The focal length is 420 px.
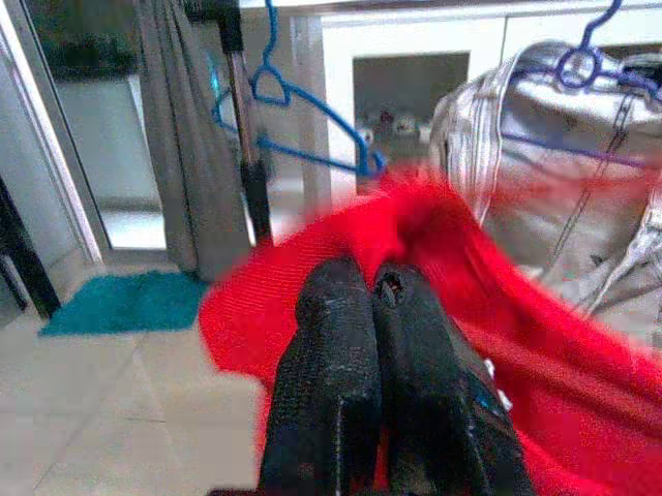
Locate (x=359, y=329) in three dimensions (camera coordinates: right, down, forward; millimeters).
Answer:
(4, 13, 65)

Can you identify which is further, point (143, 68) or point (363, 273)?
point (143, 68)

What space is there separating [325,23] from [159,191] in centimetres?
72.1

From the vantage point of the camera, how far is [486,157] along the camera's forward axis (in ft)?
1.57

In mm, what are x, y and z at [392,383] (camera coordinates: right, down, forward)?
(9, 21, 63)

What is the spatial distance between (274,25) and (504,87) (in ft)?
0.83

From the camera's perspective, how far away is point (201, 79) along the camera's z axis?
1.12 metres

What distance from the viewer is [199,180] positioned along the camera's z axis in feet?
4.07

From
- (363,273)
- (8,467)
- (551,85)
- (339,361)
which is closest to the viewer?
(339,361)

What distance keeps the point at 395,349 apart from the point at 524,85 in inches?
20.17

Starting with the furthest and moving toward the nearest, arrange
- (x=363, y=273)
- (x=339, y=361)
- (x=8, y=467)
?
1. (x=8, y=467)
2. (x=363, y=273)
3. (x=339, y=361)

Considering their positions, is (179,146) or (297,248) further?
(179,146)

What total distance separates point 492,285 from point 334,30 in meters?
0.86

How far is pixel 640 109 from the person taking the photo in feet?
1.36

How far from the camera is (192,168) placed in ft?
4.01

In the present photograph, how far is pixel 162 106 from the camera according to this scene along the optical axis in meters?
1.15

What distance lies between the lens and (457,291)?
10.1 centimetres

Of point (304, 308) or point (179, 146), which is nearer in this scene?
point (304, 308)

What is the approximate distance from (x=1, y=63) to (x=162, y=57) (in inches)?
24.96

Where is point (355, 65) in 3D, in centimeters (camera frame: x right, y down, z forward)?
(4.2, -37.8, 87.6)

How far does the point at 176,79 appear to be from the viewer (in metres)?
1.12

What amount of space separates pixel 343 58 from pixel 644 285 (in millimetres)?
671

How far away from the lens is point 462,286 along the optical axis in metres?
0.10
